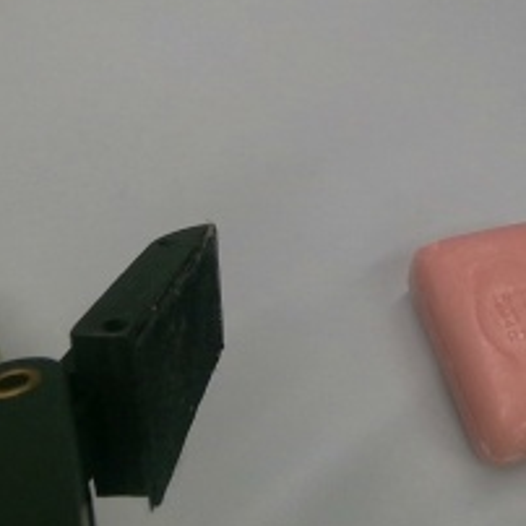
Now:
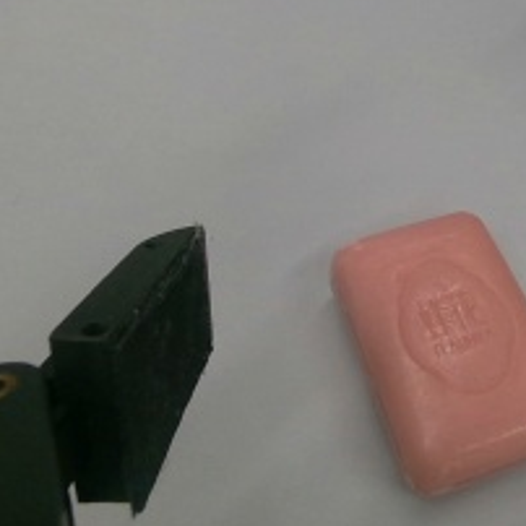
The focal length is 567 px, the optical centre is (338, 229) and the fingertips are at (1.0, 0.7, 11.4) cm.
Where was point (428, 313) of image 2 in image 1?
[502, 305]
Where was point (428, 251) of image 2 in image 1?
[499, 253]
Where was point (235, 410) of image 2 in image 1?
[322, 385]
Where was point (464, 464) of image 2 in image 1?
out of view
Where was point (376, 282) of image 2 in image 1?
[455, 277]
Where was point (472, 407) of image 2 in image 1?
out of view
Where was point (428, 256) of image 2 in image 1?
[499, 257]
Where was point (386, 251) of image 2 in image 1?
[463, 251]
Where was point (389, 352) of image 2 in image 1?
[468, 335]
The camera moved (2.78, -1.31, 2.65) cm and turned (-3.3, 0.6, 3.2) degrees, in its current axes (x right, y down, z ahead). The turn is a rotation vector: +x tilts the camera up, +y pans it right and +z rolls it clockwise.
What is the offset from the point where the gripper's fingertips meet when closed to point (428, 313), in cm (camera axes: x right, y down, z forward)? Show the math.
In image 1: (502, 305)
Lens distortion: small
Without the rotation = (502, 305) rotated by (3.3, -0.6, -3.2) degrees = (498, 263)
Shift in x = 498 - 428 = 70 px
Pixels from centre = 498 - 338 = 160 px
Depth = (focal length * move right - pixels from centre * move ahead) / shift = (567 * 2.78 - 160 * 2.65) / 70 = (1576.26 - 424) / 70 = 1152.26 / 70 = 16.5 cm
Right of the camera = (x - centre x) * depth / focal length = (428 - 338) * 16.5 / 567 = 2.6 cm
Down from the camera = (y - centre y) * depth / focal length = (313 - 229) * 16.5 / 567 = 2.4 cm
From the fingertips = (right, down, depth) - fingertips = (2.6, 2.4, 16.5) - (1.0, 0.7, 11.4) = (1.6, 1.7, 5.1) cm
If I closed now, would that point be between the fingertips? no
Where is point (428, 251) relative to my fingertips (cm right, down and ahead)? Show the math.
In image 1: (499, 253)
Lens distortion: small
Without the rotation = (499, 253) rotated by (3.3, -0.6, -3.2) degrees = (493, 211)
Shift in x = 493 - 428 = 65 px
Pixels from centre = 493 - 338 = 155 px
Depth = (focal length * move right - pixels from centre * move ahead) / shift = (567 * 2.78 - 155 * 2.65) / 65 = (1576.26 - 410.75) / 65 = 1165.51 / 65 = 17.9 cm
Right of the camera = (x - centre x) * depth / focal length = (428 - 338) * 17.9 / 567 = 2.8 cm
Down from the camera = (y - centre y) * depth / focal length = (251 - 229) * 17.9 / 567 = 0.7 cm
From the fingertips = (right, down, depth) - fingertips = (2.8, 0.7, 17.9) - (1.0, 0.7, 11.4) = (1.8, 0.0, 6.5) cm
If I closed now, would that point be between the fingertips? no
